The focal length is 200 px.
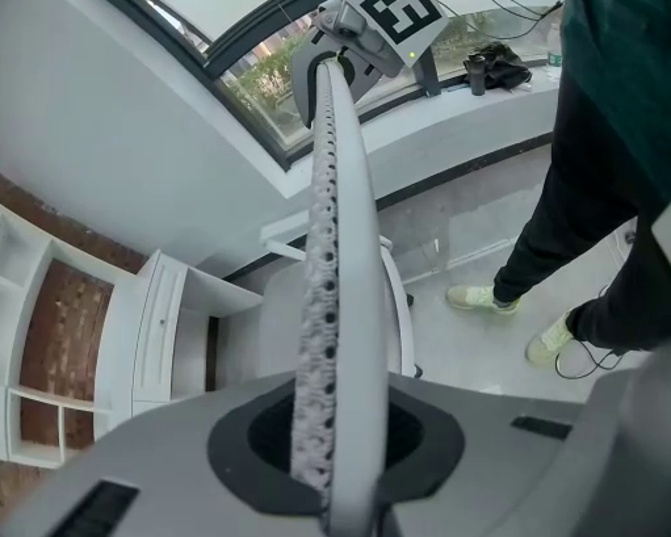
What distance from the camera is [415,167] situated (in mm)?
895

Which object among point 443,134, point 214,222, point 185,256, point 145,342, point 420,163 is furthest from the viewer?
point 185,256

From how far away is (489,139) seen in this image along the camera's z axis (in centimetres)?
76.2

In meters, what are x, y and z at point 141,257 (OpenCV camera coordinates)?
(-1.383, -0.070, 1.046)

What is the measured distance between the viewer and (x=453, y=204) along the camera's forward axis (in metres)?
0.940

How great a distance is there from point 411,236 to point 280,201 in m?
0.703

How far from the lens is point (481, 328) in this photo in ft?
2.354

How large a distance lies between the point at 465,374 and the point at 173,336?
118.2cm

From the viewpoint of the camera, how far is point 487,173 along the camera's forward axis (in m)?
0.896

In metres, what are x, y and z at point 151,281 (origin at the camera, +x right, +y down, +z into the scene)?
(-0.739, 0.057, 0.613)

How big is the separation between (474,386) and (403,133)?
1.104 meters

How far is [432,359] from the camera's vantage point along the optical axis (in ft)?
2.489

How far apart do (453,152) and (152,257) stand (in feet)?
4.956

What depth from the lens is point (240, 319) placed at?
137.3cm

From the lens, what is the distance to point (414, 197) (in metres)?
1.054

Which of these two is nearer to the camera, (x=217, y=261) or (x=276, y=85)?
(x=276, y=85)

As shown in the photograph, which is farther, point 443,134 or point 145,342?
point 443,134

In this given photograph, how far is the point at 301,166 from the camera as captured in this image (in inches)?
39.78

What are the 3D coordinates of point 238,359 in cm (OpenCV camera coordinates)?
(-68.4, 65.2, 124.4)

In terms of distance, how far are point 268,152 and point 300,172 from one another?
0.673 feet

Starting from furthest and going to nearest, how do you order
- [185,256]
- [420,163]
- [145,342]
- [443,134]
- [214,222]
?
[185,256], [214,222], [420,163], [443,134], [145,342]

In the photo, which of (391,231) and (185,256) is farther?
(185,256)

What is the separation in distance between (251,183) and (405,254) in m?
0.826
